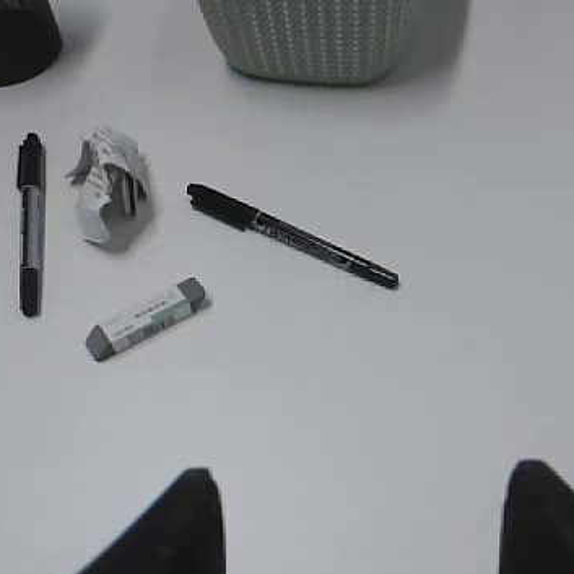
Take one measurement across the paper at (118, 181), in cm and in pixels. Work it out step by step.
Actual size ≈ 3.5 cm
Edge pixels: (82, 189), (145, 176)
Size in pixels = √((145 - 82)² + (189 - 176)²) = 64 px
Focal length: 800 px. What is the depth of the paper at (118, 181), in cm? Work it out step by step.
Depth = focal length · actual size / size in pixels = 800 · 3.5 / 64 = 43.8 cm
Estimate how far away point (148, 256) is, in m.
0.444
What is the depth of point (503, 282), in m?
0.431
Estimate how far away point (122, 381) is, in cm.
39.7
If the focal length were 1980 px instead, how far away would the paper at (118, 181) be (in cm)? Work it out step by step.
Depth = focal length · actual size / size in pixels = 1980 · 3.5 / 64 = 108.3 cm
